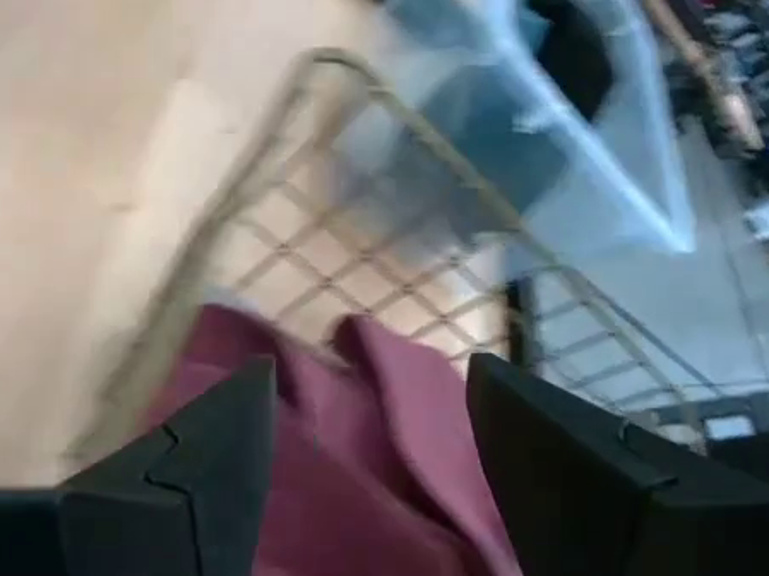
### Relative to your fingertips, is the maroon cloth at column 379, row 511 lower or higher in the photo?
Lower.

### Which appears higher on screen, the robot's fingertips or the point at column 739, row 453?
The robot's fingertips.

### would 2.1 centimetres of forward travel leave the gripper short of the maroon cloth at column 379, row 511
Yes.

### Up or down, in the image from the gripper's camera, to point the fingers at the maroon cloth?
Down.

